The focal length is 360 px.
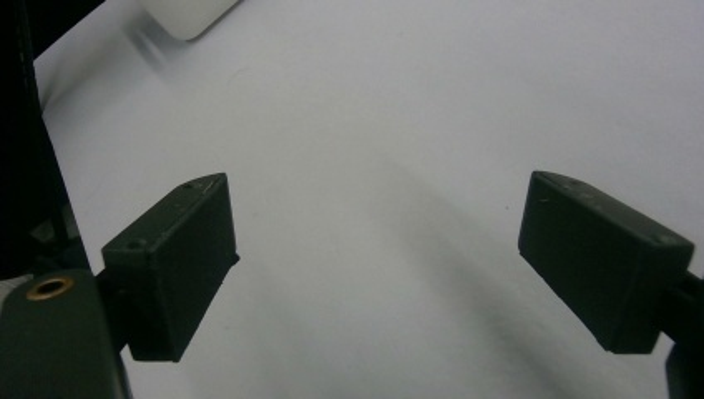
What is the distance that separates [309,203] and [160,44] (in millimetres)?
264

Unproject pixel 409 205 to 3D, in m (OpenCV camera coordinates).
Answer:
(0.028, 0.003, 0.173)

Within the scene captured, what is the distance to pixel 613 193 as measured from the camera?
14.3 cm

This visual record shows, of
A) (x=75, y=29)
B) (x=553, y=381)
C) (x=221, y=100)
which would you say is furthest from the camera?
(x=75, y=29)

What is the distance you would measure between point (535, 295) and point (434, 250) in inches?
1.67

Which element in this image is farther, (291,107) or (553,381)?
(291,107)

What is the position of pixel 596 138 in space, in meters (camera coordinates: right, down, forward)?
(0.107, -0.026, 0.156)

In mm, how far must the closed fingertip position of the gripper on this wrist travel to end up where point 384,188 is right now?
71

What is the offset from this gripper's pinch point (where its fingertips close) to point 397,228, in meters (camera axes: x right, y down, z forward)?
(0.013, 0.007, 0.057)

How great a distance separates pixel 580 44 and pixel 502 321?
0.477ft

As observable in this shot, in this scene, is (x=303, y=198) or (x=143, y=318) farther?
(x=303, y=198)

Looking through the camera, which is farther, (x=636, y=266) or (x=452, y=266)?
(x=452, y=266)

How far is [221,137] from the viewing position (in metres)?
0.25

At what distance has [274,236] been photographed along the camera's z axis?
192 mm

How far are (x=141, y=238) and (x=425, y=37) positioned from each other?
0.678ft

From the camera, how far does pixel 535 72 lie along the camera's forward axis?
0.18 m

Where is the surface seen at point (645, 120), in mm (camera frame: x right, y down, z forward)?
(125, -33, 152)

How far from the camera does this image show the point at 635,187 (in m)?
0.14

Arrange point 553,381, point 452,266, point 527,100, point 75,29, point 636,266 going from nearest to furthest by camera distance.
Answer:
point 636,266 → point 553,381 → point 452,266 → point 527,100 → point 75,29

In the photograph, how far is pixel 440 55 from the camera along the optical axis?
211 mm

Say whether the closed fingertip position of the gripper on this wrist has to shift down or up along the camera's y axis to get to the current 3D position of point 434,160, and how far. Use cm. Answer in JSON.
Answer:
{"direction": "up", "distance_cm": 2.6}

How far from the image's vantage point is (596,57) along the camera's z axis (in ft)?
0.57

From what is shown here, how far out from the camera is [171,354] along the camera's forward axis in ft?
0.23

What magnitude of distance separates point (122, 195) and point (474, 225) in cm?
23.7

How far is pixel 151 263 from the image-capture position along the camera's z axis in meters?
0.07

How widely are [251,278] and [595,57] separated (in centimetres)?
20.3

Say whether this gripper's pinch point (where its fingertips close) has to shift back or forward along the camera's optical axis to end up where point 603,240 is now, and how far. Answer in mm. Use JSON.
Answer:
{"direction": "back", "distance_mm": 38}
